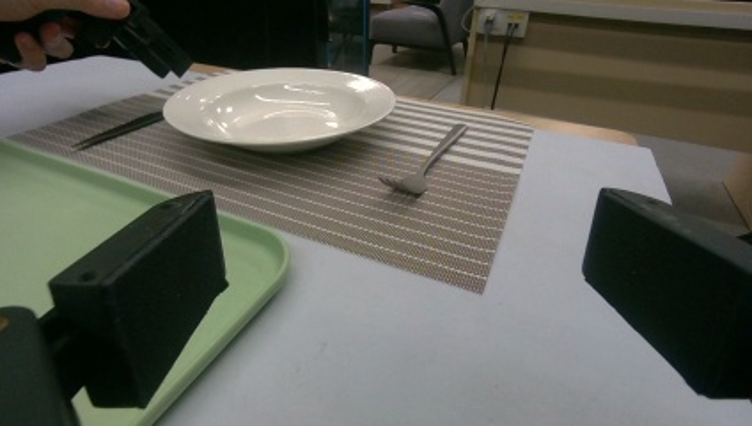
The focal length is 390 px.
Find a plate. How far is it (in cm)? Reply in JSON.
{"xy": [275, 110], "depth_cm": 41.6}
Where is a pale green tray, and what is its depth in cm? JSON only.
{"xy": [66, 203], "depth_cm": 26.9}
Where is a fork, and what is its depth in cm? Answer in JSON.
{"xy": [410, 183], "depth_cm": 30.8}
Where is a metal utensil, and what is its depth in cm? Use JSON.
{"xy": [153, 118], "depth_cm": 41.1}
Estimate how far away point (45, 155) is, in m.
0.31
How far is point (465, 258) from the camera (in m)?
0.24
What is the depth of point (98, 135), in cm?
37.0
